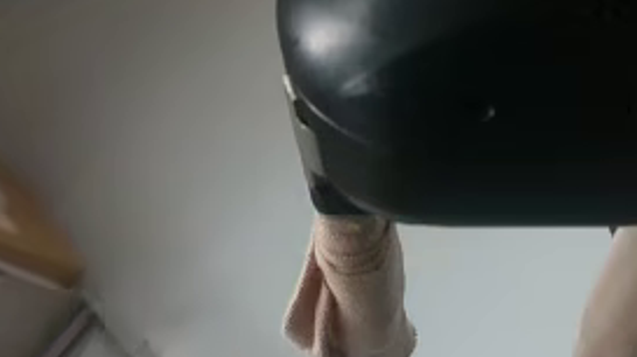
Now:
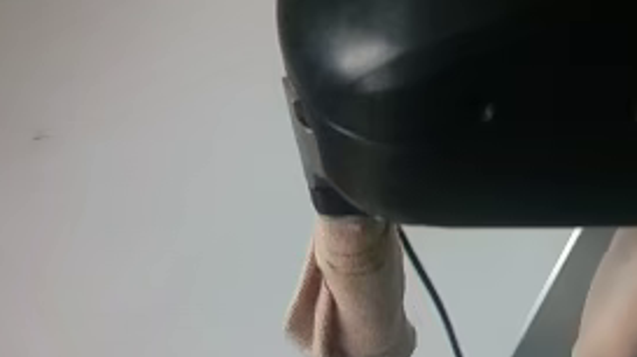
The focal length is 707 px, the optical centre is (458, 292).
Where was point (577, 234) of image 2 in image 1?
out of view
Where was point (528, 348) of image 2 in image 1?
out of view
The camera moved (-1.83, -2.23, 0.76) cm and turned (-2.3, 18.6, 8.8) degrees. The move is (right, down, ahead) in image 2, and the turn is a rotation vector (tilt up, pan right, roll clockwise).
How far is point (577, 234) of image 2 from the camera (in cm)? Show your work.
Match in image 1: out of view, so can't triangulate
Estimated depth ~ 38.2 cm
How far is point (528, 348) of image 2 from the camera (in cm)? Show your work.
Match in image 1: out of view, so can't triangulate
Estimated depth ~ 36.4 cm
